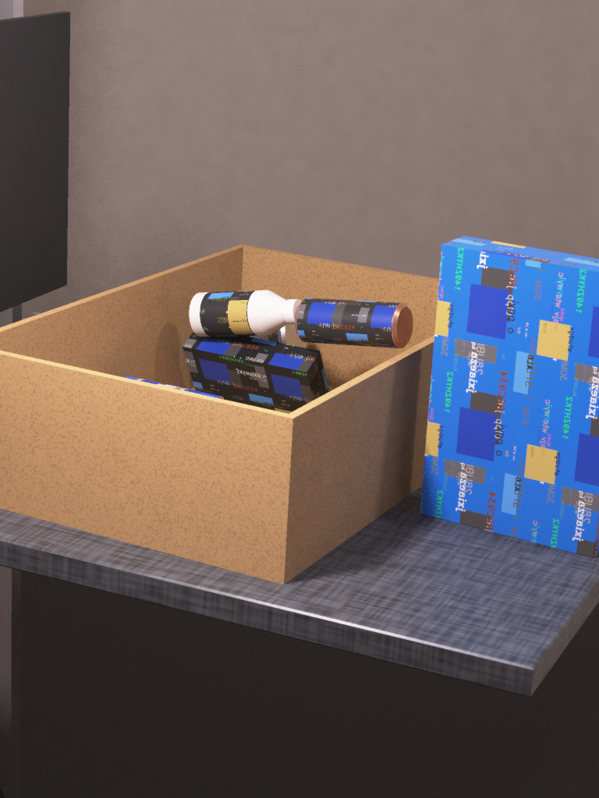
Query: Distance between the bottle at (240, 313) and the can at (354, 323) please
Use metres.
Result: roughly 0.15 m
Query: Give me the range from the camera to the bottle at (240, 313). Use metres.
Result: Roughly 2.06 m from the viewpoint.
Query: Which one is closer to the lens, the point at (99, 267) or the can at (354, 323), in this image?
Result: That's the can at (354, 323).
Query: In this photo, does the box at (256, 371) lie less than 4 m from the point the shot was taken from? Return a boolean.
Result: true
Query: Which is closer: the point at (21, 440), the point at (292, 401)?
Result: The point at (21, 440), by the look of it.
Query: Depth-wise, how much farther is the point at (398, 725) than the point at (410, 484)? Use metres.
Result: Depth difference is 1.11 m.
